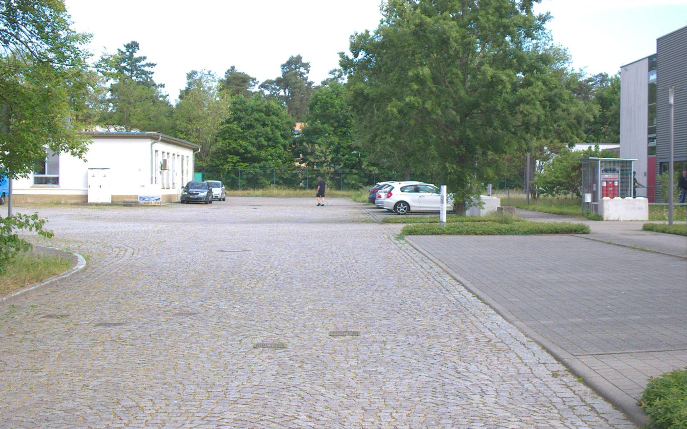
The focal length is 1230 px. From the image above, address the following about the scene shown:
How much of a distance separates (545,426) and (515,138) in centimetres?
3575

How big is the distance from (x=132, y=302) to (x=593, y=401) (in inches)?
325

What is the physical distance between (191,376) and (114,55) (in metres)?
7.97

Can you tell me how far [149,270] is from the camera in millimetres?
21334

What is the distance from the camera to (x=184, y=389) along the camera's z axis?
30.3 ft

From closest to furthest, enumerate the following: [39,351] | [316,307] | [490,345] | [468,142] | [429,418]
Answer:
[429,418] < [39,351] < [490,345] < [316,307] < [468,142]

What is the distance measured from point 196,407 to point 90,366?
2072 mm

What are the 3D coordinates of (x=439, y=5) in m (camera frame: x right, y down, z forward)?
(3.52, -7.25, 43.75)

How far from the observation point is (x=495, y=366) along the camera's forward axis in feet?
35.4

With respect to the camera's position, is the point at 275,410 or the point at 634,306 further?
the point at 634,306

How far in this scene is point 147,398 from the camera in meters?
8.95

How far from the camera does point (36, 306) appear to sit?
1567cm

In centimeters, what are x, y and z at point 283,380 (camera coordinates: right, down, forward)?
(-46, 134, 971)

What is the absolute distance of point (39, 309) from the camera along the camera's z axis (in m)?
15.3

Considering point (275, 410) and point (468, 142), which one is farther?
point (468, 142)

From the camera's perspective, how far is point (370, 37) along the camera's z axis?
149 ft

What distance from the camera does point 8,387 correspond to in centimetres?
936

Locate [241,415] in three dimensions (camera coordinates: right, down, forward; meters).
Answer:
(-0.67, 1.38, 8.28)

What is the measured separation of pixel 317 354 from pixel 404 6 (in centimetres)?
3366

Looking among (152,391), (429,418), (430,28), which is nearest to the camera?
(429,418)

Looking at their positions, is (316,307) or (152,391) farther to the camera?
(316,307)

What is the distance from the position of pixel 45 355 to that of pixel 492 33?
33.5 meters

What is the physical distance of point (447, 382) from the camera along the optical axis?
9.85 metres
